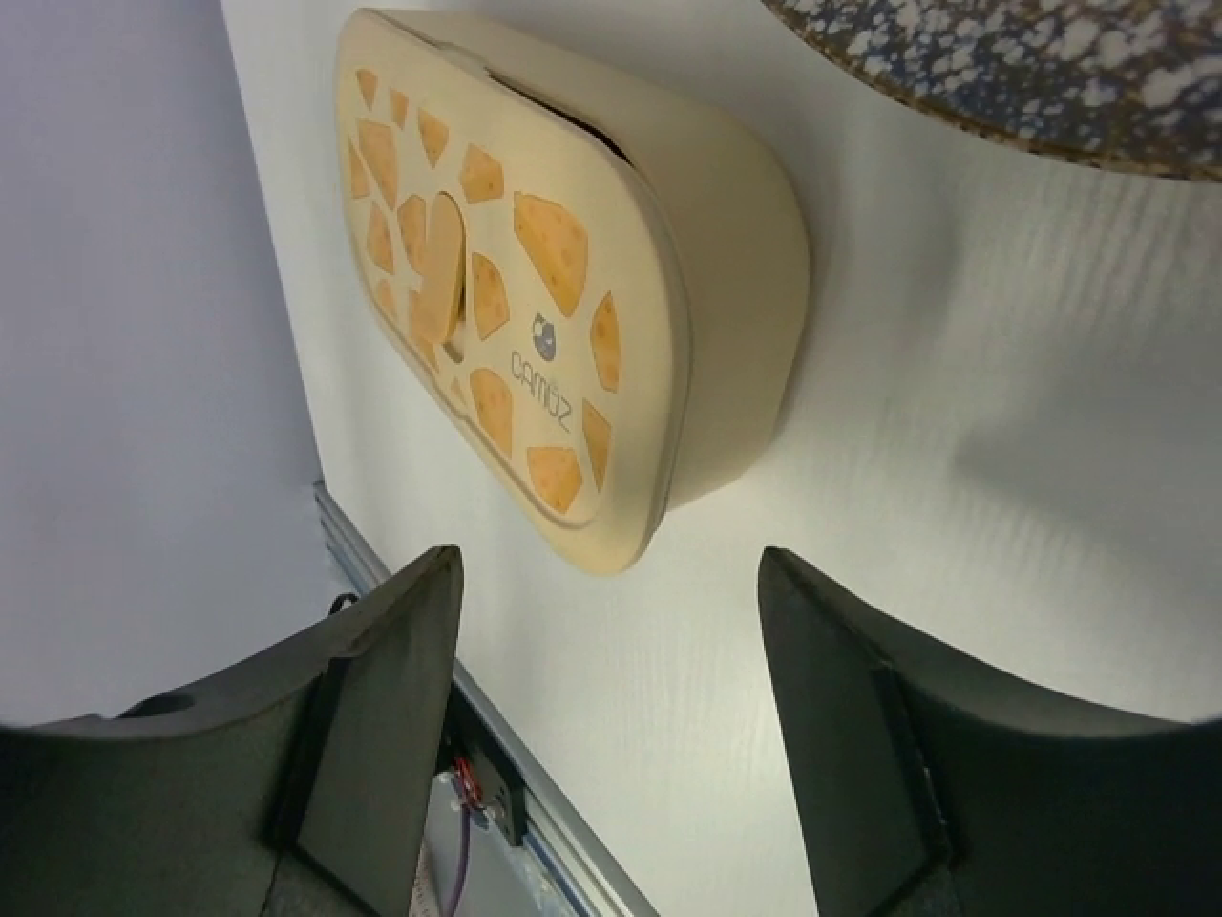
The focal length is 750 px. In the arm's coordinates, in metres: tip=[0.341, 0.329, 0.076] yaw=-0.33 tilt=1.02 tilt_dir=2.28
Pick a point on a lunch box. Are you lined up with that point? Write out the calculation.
Lunch box: at (554, 287)
Spot straight below the gripper: (663, 543)
Error right in the picture: about -0.032 m
Error up in the picture: about 0.048 m
Picture right, in the arm's axes = (cos(yaw), sin(yaw)) = (cos(-0.33), sin(-0.33)) = (0.946, -0.324)
Picture up, in the arm's axes = (-sin(yaw), cos(yaw)) = (0.324, 0.946)
Move = error right * picture right + error up * picture up = -0.032 * (0.946, -0.324) + 0.048 * (0.324, 0.946) = (-0.015, 0.056) m
Goal = tip + move = (0.341, 0.329) + (-0.015, 0.056) = (0.326, 0.385) m
Distance to move = sqrt((-0.015)^2 + 0.056^2) = 0.058 m
Lined up (within 0.02 m)? 0.058 >= 0.02, so no
